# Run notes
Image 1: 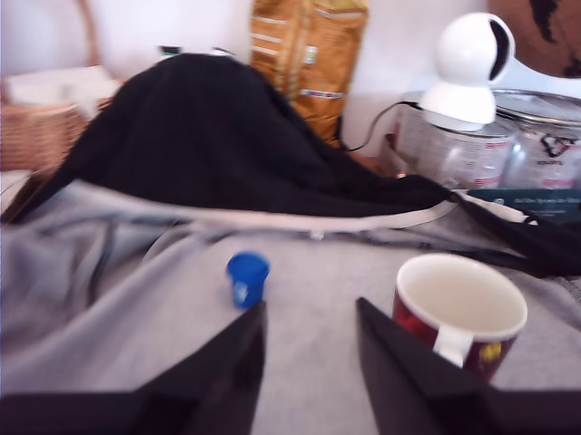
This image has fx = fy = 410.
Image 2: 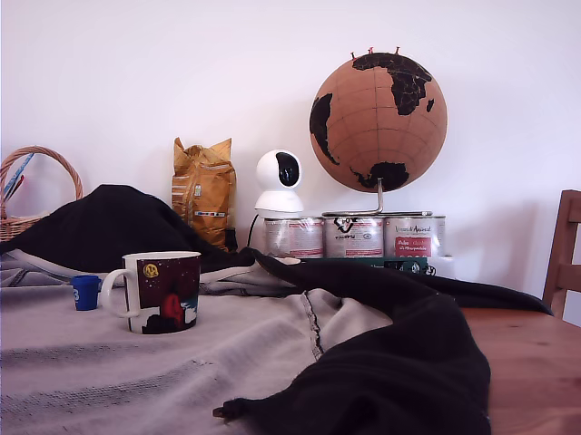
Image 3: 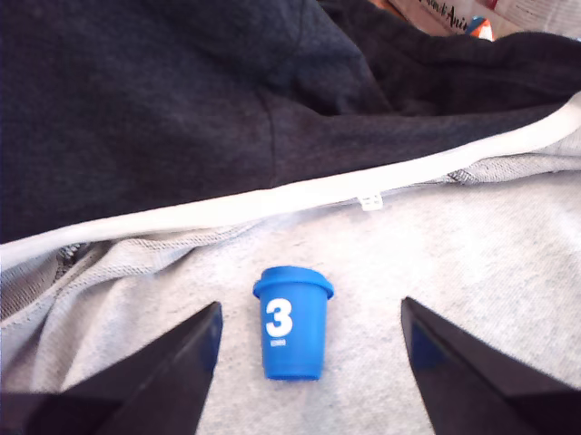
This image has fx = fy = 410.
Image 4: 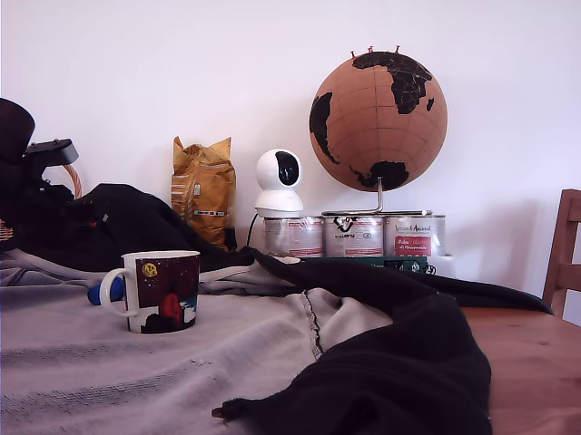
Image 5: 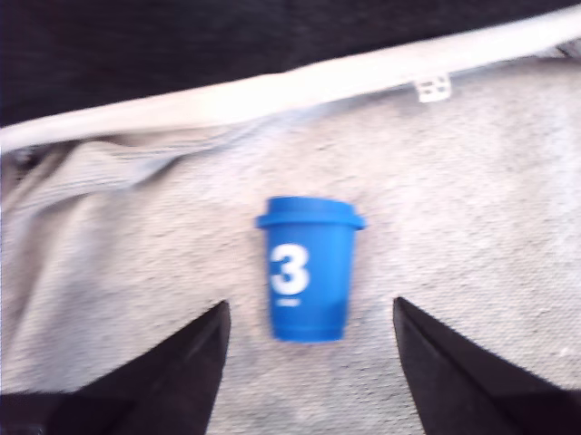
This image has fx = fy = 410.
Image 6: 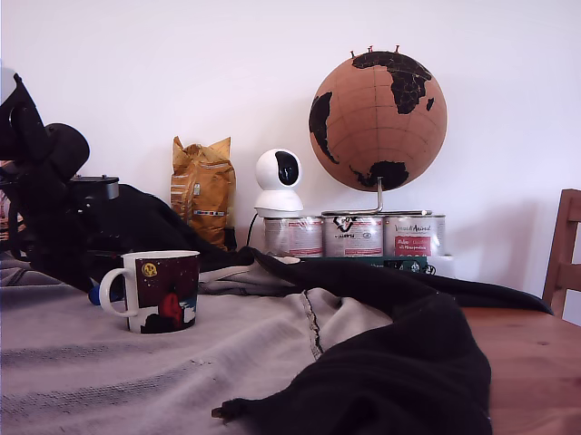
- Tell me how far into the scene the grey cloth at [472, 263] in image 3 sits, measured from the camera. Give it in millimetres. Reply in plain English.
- 219 mm or so.
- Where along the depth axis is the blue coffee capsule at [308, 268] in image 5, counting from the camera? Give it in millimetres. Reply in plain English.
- Close to 130 mm.
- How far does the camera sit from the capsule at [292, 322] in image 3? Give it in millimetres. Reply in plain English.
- Roughly 174 mm from the viewpoint.
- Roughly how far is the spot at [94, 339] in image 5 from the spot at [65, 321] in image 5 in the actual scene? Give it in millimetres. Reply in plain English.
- roughly 13 mm
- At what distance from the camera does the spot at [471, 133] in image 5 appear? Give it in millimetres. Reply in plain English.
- About 165 mm from the camera.
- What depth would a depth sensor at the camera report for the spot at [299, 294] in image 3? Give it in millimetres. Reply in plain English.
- The depth is 180 mm.
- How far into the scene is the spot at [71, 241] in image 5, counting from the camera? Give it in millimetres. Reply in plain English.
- The spot at [71, 241] in image 5 sits about 148 mm away.
